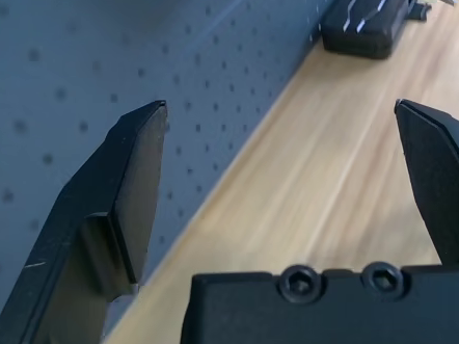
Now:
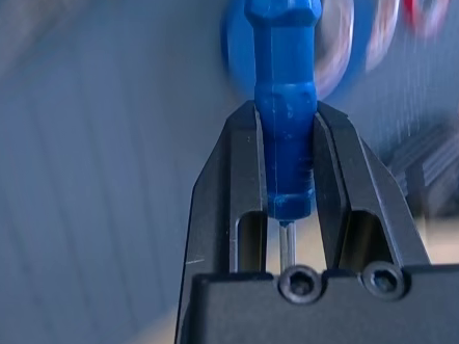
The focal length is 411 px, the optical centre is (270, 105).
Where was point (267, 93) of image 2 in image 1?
moved
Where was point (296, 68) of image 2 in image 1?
moved
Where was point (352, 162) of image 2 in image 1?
on the gripper
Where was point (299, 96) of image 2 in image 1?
moved
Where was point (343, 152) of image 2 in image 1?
on the gripper
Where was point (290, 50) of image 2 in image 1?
moved
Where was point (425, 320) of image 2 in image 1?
on the gripper
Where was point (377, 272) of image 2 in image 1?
on the gripper
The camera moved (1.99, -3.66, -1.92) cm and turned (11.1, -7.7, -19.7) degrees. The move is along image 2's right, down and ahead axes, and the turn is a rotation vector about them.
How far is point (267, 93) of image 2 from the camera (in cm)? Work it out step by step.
Same point in image 1: it moved, so can't triangulate
Depth ≈ 11.8 cm
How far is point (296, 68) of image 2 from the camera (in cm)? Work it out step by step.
Same point in image 1: it moved, so can't triangulate
Depth ≈ 11.6 cm
